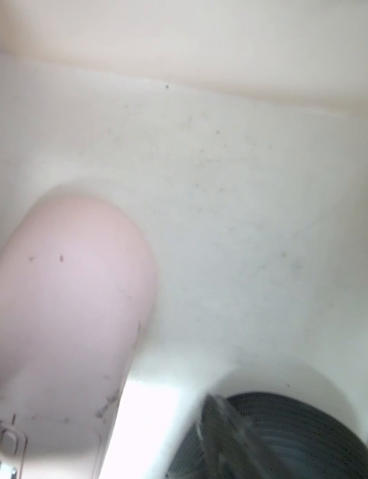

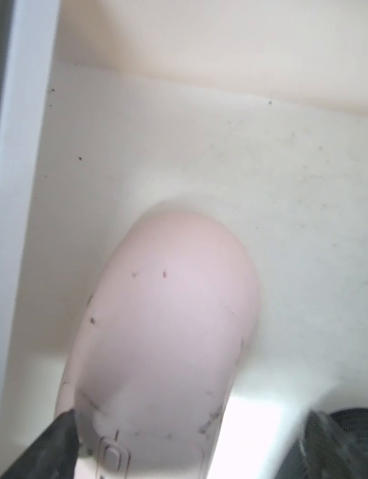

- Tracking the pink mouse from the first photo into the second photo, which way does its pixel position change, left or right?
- Right
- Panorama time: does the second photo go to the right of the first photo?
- No
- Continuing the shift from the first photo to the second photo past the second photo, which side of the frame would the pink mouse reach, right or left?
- Right
